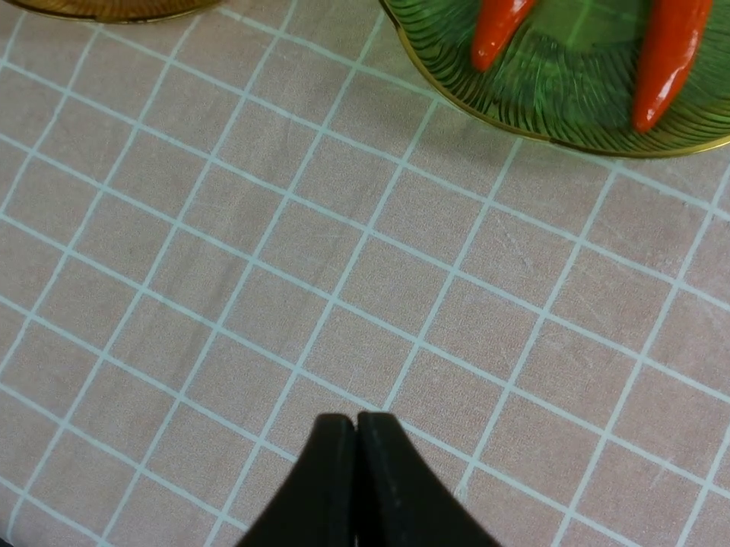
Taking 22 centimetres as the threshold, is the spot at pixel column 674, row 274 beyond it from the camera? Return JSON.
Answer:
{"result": true}
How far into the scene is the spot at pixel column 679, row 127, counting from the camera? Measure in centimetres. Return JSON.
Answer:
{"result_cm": 33.9}
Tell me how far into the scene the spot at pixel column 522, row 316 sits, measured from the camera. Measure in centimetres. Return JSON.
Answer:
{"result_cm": 34.6}
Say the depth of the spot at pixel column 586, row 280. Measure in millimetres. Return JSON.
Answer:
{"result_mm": 346}
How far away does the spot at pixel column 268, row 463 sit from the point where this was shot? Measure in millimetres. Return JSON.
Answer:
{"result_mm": 344}
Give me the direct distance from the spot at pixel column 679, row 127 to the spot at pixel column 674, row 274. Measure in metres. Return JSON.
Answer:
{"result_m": 0.070}
